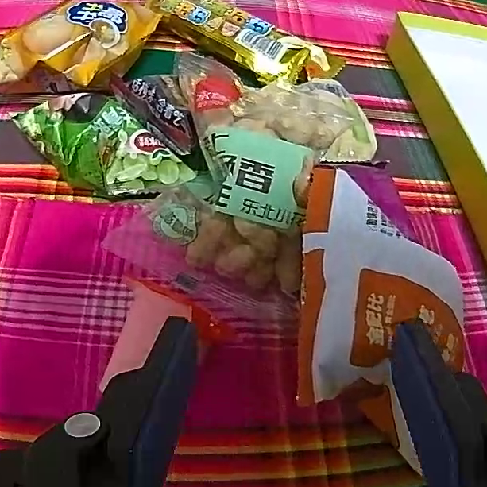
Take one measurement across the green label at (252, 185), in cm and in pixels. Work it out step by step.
True span ≈ 3.3 cm
Opposite edges: (247, 219), (261, 132)
Apparent span = √((261 - 247)² + (219 - 132)²) = 88 px
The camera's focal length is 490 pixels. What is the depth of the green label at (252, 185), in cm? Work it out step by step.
Distance from the camera = focal length · true span / apparent span = 490 · 3.3 / 88 = 18.4 cm
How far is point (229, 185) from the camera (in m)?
0.175
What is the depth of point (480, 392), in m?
0.088
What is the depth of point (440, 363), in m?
0.097
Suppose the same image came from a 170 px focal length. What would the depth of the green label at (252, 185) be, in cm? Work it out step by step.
Distance from the camera = focal length · true span / apparent span = 170 · 3.3 / 88 = 6.4 cm
